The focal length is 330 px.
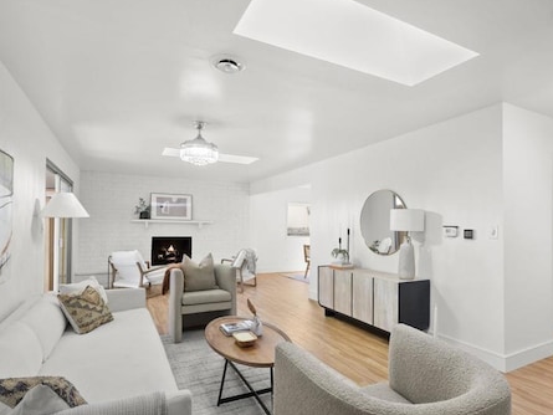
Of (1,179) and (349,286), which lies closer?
(1,179)

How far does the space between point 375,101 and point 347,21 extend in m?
0.94

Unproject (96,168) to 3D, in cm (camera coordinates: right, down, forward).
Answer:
(-348, -74, 668)

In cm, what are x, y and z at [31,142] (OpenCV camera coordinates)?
(-219, -57, 312)

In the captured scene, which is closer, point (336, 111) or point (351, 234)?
point (336, 111)

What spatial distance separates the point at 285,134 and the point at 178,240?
182 inches

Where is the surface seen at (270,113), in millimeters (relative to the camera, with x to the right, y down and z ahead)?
(-52, -902, 3315)

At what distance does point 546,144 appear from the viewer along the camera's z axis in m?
3.24

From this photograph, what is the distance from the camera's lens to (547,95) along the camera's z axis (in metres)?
2.73

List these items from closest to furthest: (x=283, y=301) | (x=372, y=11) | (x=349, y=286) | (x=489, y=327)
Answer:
(x=372, y=11) → (x=489, y=327) → (x=349, y=286) → (x=283, y=301)

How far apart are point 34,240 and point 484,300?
420 cm

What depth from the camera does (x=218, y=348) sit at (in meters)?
2.25

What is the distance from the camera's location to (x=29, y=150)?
304 centimetres

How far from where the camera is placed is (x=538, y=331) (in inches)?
120

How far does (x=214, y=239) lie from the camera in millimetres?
8036

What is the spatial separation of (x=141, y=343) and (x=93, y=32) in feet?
6.57

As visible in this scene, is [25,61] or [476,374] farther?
[25,61]

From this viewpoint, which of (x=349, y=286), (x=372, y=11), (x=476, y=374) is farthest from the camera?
(x=349, y=286)

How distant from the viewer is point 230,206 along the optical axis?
8226 mm

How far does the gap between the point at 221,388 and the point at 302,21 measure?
2.48m

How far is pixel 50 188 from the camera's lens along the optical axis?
16.2 feet

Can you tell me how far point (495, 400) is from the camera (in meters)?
0.99

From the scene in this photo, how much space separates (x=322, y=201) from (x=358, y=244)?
42.5 inches
